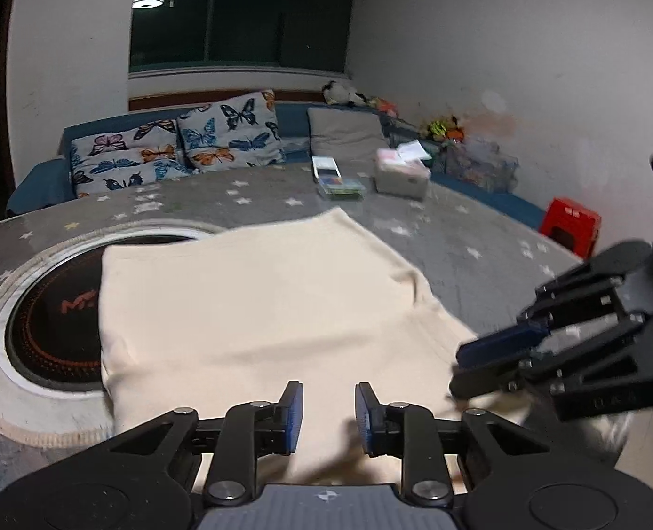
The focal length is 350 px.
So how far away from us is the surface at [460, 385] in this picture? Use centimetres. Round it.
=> about 17 cm
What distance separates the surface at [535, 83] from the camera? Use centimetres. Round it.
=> about 171 cm
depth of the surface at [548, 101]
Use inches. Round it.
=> about 66 in
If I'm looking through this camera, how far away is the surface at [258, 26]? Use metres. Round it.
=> about 2.47 m
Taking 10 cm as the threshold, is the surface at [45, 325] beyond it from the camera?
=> yes
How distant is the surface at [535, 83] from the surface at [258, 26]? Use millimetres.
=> about 2208 mm
